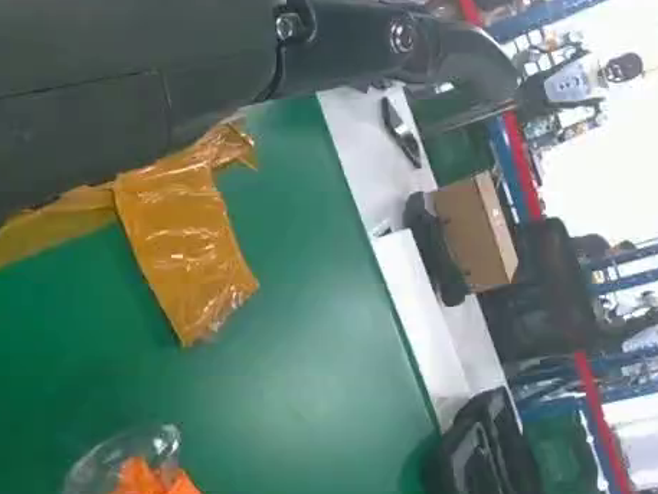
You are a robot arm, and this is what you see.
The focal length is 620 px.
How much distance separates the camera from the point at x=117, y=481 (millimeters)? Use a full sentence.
The z-distance from the camera to the point at x=117, y=481 is 301 millimeters.
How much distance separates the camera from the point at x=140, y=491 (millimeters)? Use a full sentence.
The z-distance from the camera to the point at x=140, y=491 is 300 millimeters.
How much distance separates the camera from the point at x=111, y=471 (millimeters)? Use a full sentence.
The z-distance from the camera to the point at x=111, y=471 is 304 millimeters.
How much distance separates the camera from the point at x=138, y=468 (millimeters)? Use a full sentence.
The z-distance from the camera to the point at x=138, y=468 is 305 millimeters.
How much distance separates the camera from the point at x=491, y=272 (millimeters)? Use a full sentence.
The z-distance from the camera to the point at x=491, y=272 is 1067 millimeters.
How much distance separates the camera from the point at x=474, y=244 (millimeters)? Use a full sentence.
The z-distance from the camera to the point at x=474, y=244 is 1078 millimeters.
